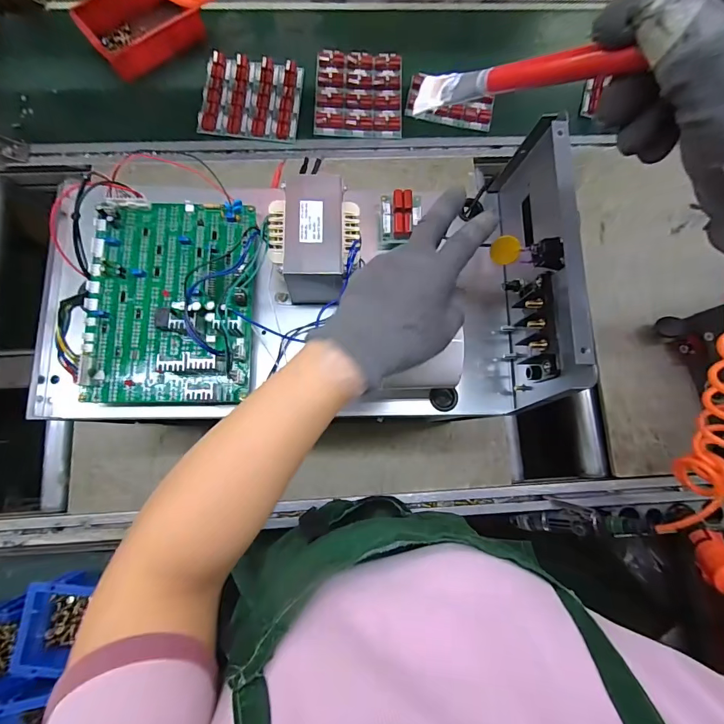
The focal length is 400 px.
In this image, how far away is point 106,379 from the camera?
15.35 inches

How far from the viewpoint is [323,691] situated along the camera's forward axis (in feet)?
0.602

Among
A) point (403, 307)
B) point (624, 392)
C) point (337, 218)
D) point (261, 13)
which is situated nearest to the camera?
point (403, 307)

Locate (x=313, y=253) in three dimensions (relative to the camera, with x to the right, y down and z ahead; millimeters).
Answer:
(-43, -97, 355)

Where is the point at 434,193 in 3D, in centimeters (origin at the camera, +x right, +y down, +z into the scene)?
(13.1, -30.6, 72.1)

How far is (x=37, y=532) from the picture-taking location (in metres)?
0.612

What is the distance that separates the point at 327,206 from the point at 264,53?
61.7 cm

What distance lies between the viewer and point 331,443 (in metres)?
0.654

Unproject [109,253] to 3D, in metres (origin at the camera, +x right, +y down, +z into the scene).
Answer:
(-0.259, -0.112, 0.409)

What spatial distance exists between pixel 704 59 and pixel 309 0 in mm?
929

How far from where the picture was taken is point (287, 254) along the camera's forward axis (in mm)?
353

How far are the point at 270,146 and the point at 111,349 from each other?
533 mm

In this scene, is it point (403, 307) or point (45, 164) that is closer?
point (403, 307)

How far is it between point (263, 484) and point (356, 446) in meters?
0.403

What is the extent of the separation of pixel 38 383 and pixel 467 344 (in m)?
0.470

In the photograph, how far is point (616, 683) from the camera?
17.8cm

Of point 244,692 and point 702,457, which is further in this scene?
point 702,457

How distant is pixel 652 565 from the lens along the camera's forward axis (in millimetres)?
1159

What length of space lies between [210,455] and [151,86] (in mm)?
829

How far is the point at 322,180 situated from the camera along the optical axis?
368mm

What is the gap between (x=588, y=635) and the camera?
7.98 inches

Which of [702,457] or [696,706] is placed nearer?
[696,706]

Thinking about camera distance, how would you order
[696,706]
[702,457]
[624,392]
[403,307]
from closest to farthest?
[696,706] → [403,307] → [702,457] → [624,392]
